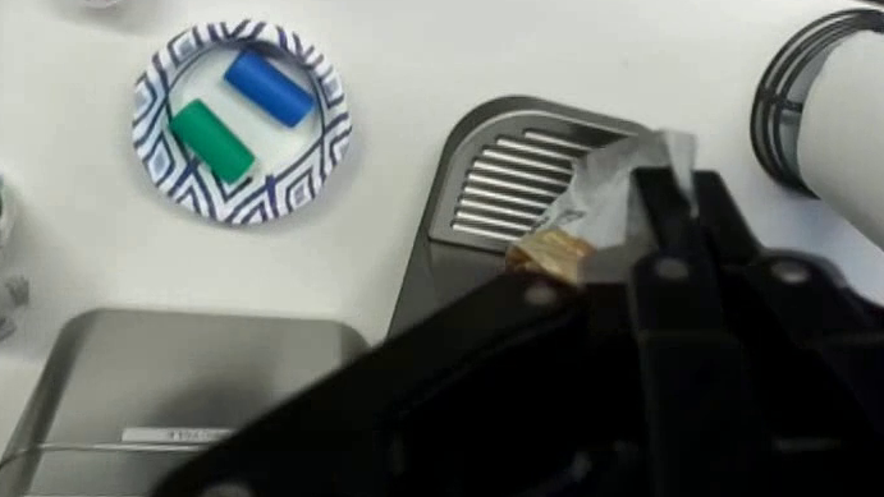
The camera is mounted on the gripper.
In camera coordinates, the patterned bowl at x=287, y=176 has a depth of 70.4 cm.
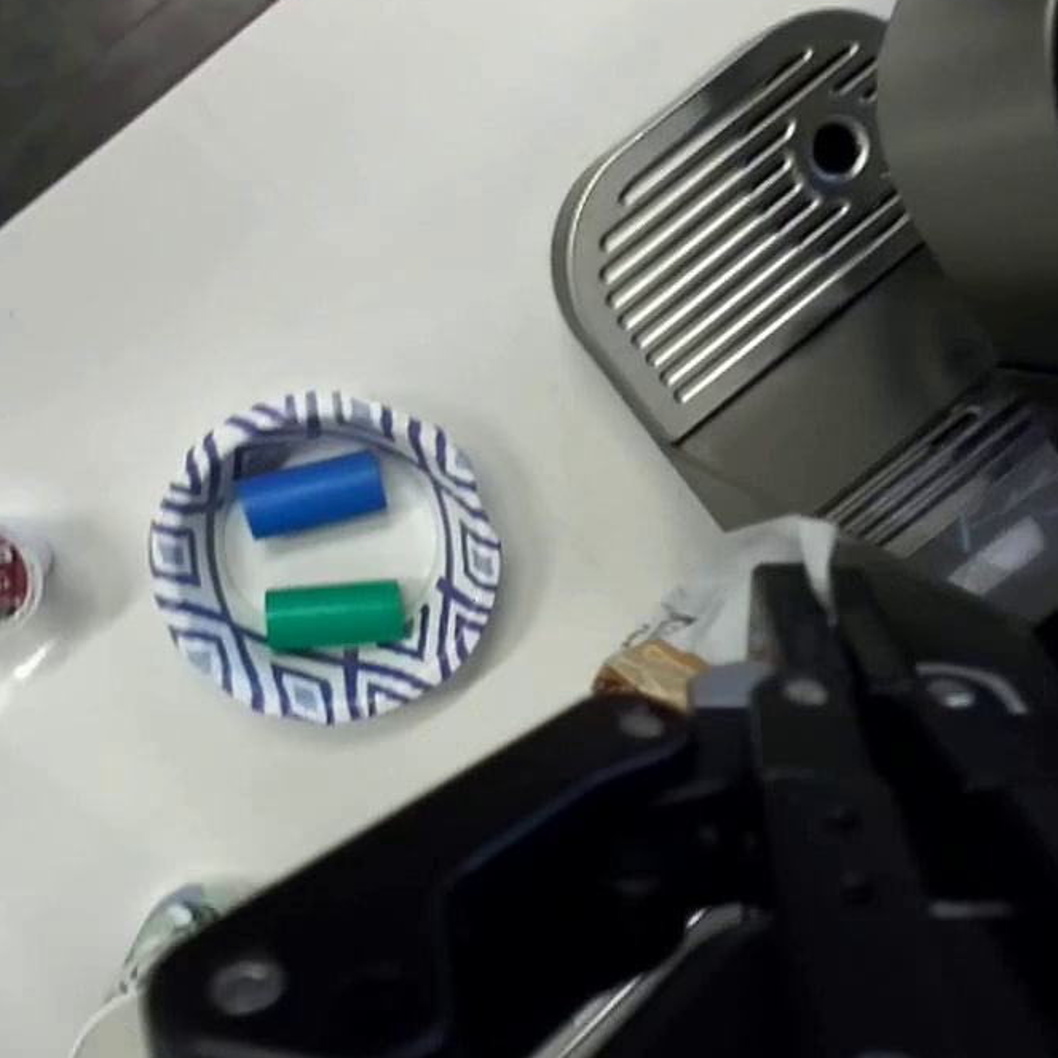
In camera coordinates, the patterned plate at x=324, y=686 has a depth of 53.7 cm.
